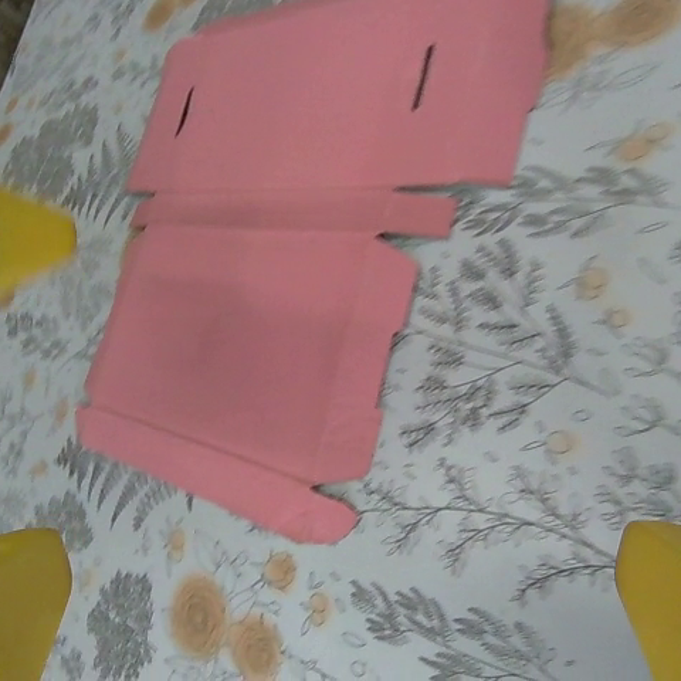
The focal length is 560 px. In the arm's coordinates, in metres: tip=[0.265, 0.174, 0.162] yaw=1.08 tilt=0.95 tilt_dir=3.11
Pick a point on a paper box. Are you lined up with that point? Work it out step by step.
Paper box: at (261, 327)
Spot straight below the gripper: (546, 550)
Error right in the picture ≈ -0.139 m
Error up in the picture ≈ 0.124 m
Picture right, in the arm's axes = (cos(yaw), sin(yaw)) = (cos(1.08), sin(1.08)) = (0.471, 0.882)
Picture up, in the arm's axes = (-sin(yaw), cos(yaw)) = (-0.882, 0.471)
Move = error right × picture right + error up × picture up = -0.139 × (0.471, 0.882) + 0.124 × (-0.882, 0.471) = (-0.175, -0.064) m
Goal = tip + move = (0.265, 0.174) + (-0.175, -0.064) = (0.090, 0.110) m
Length of the move = √((-0.175)² + (-0.064)²) = 0.186 m
Lined up (within 0.02 m)? 0.186 ≥ 0.02, so no
